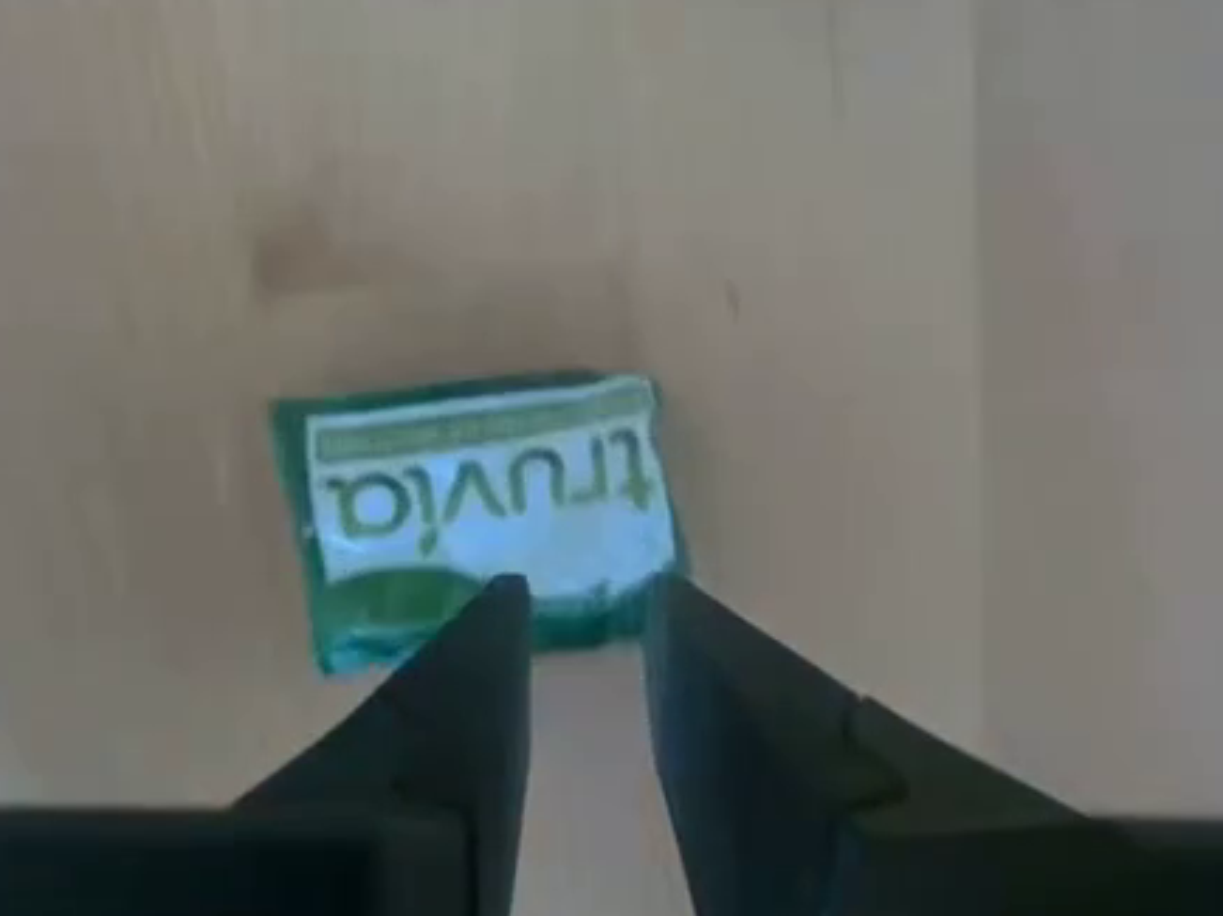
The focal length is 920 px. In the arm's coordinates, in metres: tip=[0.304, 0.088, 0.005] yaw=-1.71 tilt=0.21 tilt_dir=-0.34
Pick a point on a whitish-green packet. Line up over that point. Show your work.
Whitish-green packet: at (477, 480)
Going straight down, the gripper lands at: (589, 620)
Offset right in the picture ~ -0.013 m
Offset up in the picture ~ 0.016 m
Picture right, in the arm's axes = (cos(yaw), sin(yaw)) = (cos(-1.71), sin(-1.71)) = (-0.139, -0.990)
Picture up, in the arm's axes = (-sin(yaw), cos(yaw)) = (0.990, -0.139)
Move = offset right * picture right + offset up * picture up = -0.013 * (-0.139, -0.990) + 0.016 * (0.990, -0.139) = (0.018, 0.011) m
Target = tip + move = (0.304, 0.088) + (0.018, 0.011) = (0.322, 0.099) m
Length of the move = sqrt(0.018**2 + 0.011**2) = 0.021 m
Lined up already (within 0.02 m)? 0.021 >= 0.02, so no
